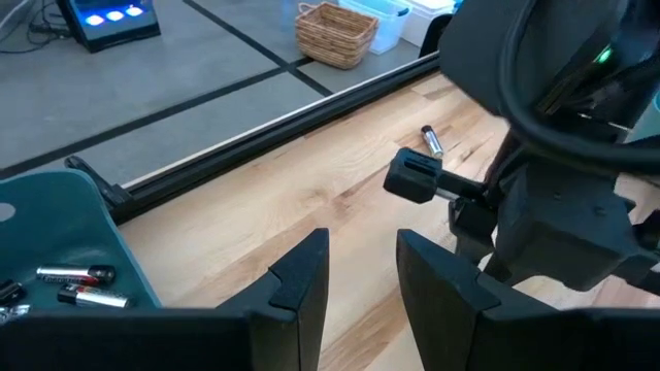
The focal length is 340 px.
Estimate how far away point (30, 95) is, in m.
1.712
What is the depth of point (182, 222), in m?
0.301
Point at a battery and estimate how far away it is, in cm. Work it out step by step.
Position in the image: (80, 295)
Edge pixels: (59, 292), (131, 303)
Size in pixels = √((131 - 59)² + (303 - 292)²) = 73 px
Physical size ≈ 5.1 cm
Distance from the camera = focal length · physical size / size in pixels = 340 · 5.1 / 73 = 23.8 cm
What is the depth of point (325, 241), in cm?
9.5
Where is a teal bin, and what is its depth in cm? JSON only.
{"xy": [58, 230], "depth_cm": 24.6}
